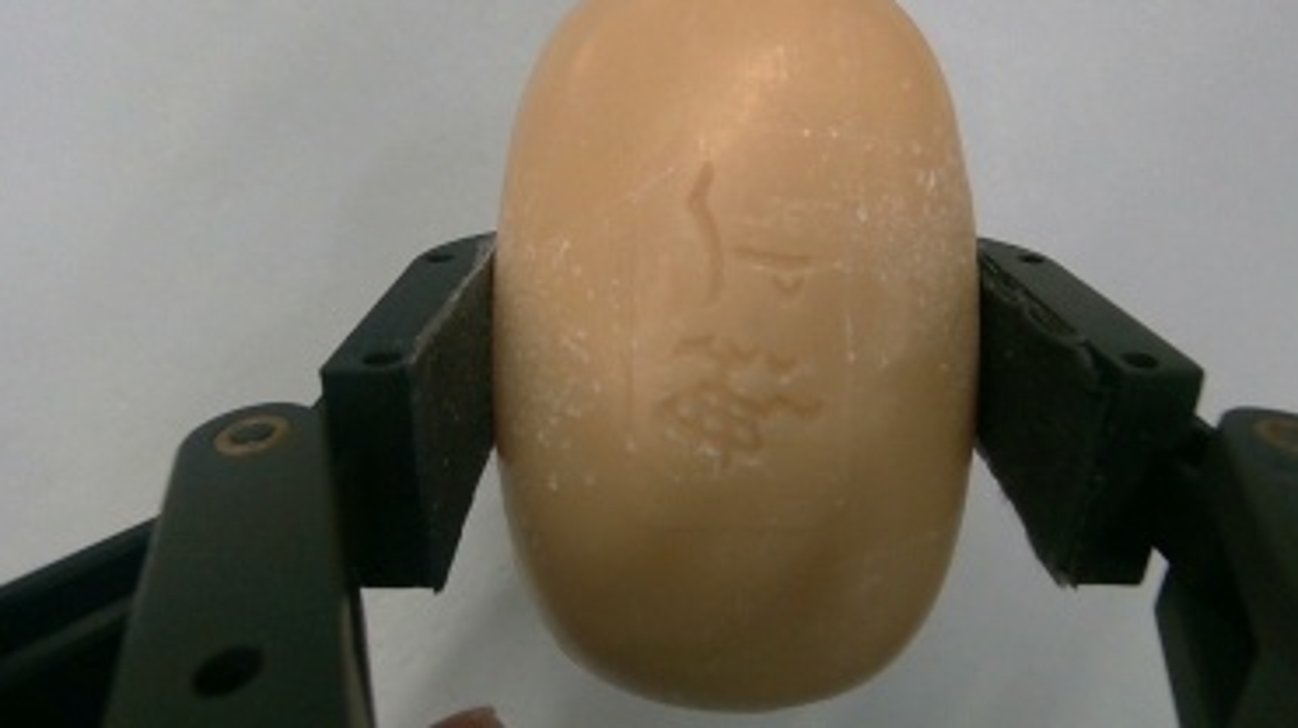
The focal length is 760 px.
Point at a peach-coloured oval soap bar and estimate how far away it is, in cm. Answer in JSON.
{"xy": [736, 267], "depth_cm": 7.2}
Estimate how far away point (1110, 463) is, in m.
0.071
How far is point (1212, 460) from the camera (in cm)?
6.9
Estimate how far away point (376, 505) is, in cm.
7.2
